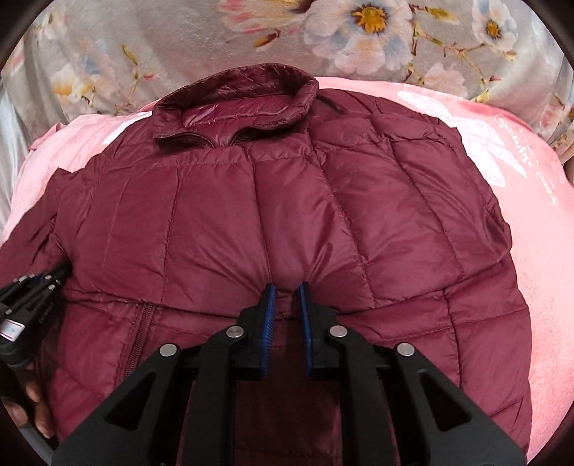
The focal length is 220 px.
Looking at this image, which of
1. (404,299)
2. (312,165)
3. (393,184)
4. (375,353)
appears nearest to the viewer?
(375,353)

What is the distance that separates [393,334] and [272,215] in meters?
0.096

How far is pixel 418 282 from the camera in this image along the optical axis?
0.099m

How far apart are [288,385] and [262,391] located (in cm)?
1.2

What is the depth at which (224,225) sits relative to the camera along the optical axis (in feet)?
0.431

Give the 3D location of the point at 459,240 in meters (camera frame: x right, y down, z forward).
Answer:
(0.111, 0.005, 0.110)

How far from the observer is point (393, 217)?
4.87 inches

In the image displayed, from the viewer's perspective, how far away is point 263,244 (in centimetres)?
12.0

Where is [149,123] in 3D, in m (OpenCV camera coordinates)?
(-0.205, -0.163, 0.251)

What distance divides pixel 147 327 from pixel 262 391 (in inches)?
2.78

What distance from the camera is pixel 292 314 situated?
0.102 meters

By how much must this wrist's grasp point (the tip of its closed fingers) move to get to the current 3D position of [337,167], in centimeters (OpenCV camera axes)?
(3.7, -8.5, 2.8)

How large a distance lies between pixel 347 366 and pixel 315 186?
0.115m

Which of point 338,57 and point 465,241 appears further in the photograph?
point 338,57

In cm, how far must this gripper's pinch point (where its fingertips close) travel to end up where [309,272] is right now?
2.7

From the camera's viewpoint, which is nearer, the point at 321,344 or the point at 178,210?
the point at 321,344

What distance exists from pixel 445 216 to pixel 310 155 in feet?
0.378

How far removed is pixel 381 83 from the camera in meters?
0.331

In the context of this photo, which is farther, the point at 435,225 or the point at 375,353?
the point at 435,225

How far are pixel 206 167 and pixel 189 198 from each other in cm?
4.1

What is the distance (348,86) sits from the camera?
1.020 ft

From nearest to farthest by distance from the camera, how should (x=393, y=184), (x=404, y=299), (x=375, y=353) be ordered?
(x=375, y=353), (x=404, y=299), (x=393, y=184)

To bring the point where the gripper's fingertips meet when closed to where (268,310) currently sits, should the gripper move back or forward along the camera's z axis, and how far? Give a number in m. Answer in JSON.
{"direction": "back", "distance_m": 0.040}

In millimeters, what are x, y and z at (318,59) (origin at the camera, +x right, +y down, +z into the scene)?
(60, -325, 318)

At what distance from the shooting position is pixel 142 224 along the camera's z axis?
136 millimetres

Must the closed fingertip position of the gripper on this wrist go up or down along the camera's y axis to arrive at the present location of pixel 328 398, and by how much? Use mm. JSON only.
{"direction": "down", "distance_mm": 37}

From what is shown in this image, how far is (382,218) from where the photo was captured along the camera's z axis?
0.407 feet
